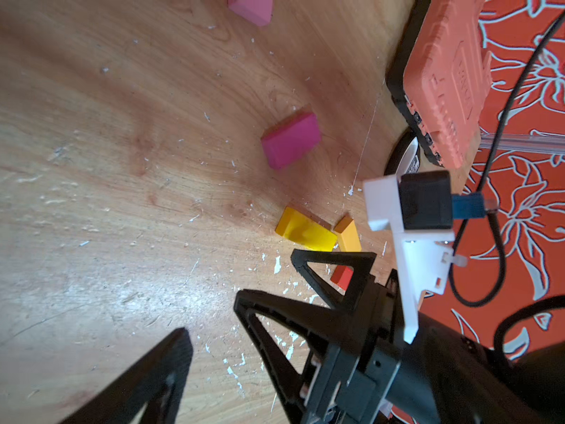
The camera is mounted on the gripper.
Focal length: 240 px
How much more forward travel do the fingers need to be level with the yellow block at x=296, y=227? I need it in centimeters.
about 15.8 cm

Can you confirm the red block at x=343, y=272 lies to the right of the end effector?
yep

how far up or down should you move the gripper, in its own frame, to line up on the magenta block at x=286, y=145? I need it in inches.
up 1.4 in

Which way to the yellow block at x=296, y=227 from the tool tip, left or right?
left

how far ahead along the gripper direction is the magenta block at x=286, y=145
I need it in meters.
about 0.158 m

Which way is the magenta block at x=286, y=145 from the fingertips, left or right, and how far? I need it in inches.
left 0.7 in

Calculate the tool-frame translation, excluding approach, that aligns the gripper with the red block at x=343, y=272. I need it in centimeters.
right 5.4 cm and down 14.7 cm

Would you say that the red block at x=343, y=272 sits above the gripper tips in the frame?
yep

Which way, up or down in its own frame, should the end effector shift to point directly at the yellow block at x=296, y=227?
down

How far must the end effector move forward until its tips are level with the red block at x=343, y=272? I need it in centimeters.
about 20.1 cm

